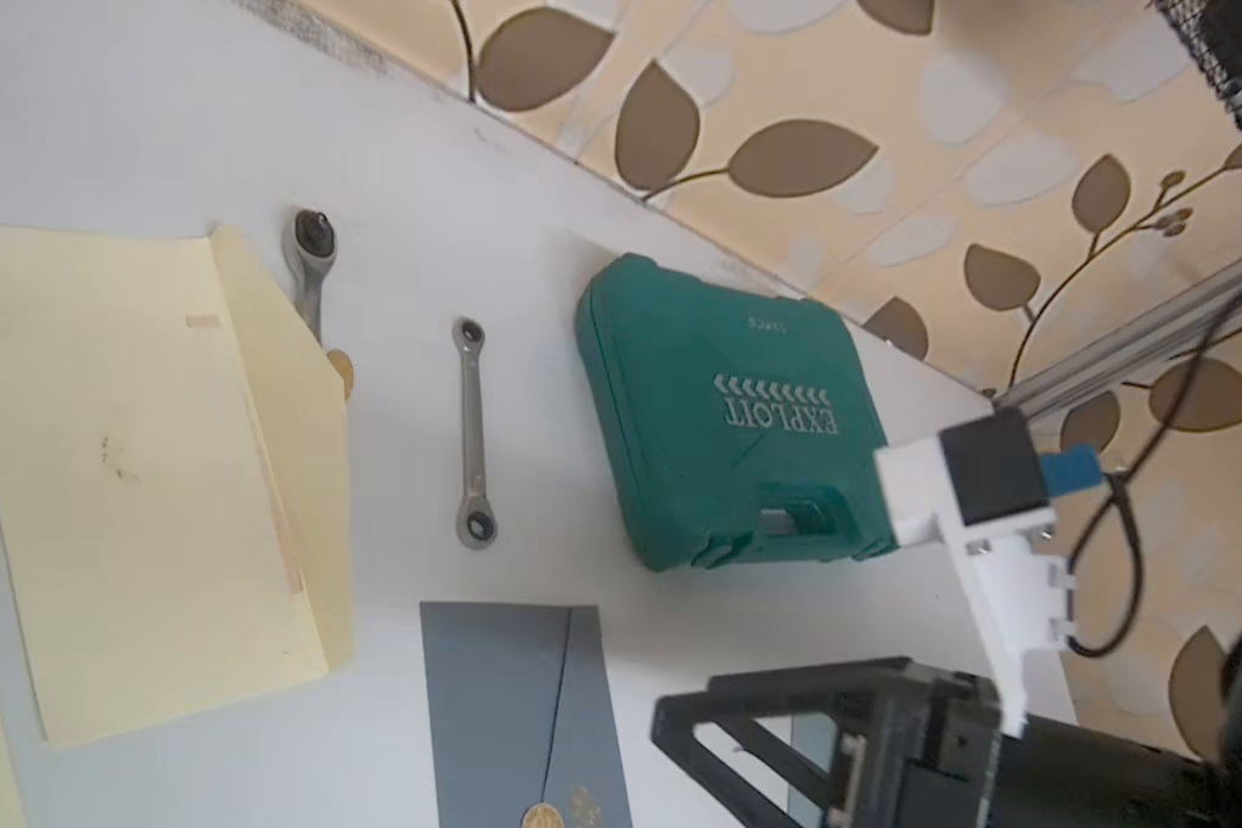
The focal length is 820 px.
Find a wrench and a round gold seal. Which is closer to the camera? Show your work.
Wrench: at (481, 528), depth ~ 44.8 cm
Round gold seal: at (545, 826), depth ~ 40.4 cm
Depths: 40.4 < 44.8
Answer: round gold seal
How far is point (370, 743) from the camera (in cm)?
37.2
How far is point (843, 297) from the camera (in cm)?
78.8
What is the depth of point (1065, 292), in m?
0.79
